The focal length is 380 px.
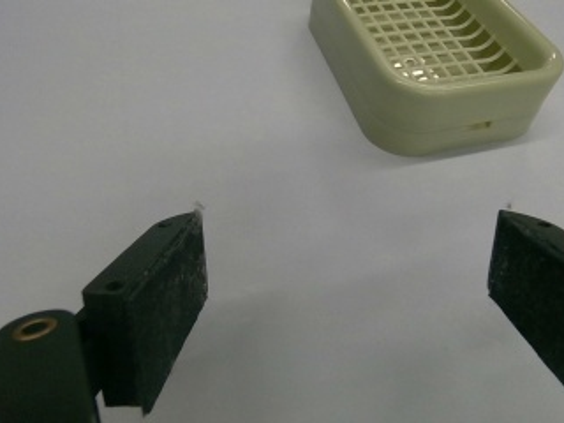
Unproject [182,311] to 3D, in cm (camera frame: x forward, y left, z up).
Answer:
(8.5, 2.2, -2.2)

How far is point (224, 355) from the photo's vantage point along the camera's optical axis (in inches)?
4.69

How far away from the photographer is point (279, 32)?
0.731ft

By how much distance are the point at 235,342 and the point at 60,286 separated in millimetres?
63

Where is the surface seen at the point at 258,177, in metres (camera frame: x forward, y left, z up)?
(0.160, 0.010, 0.014)

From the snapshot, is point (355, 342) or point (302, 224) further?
point (302, 224)

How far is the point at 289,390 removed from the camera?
113mm

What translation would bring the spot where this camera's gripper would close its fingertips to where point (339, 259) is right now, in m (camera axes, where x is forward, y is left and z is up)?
(0.025, -0.003, -0.010)

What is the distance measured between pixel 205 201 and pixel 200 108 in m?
0.056

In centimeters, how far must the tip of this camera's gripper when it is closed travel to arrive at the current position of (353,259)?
2.8

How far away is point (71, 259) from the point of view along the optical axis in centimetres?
13.9

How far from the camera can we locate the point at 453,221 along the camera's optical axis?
0.147 meters

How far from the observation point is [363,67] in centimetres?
16.1

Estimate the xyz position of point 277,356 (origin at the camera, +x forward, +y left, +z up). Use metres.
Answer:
(0.118, 0.001, -0.045)

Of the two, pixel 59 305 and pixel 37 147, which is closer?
pixel 59 305

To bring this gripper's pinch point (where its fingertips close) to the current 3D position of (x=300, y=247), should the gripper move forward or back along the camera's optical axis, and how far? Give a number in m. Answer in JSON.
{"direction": "forward", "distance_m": 0.028}

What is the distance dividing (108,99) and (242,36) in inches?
3.25

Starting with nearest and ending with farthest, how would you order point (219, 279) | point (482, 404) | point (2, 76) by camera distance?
point (482, 404)
point (219, 279)
point (2, 76)

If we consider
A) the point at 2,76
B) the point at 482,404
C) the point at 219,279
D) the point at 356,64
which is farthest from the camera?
the point at 2,76

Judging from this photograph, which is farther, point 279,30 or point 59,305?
point 279,30

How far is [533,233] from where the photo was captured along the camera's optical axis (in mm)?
80

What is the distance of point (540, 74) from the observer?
5.86 inches

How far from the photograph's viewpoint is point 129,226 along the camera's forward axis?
0.482 ft

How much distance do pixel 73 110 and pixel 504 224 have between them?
0.608ft

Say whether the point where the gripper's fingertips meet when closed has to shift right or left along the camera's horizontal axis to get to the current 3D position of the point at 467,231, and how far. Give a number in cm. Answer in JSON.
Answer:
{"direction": "right", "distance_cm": 5.5}

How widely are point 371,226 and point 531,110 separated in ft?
0.297

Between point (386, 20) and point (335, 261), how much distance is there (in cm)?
14.3
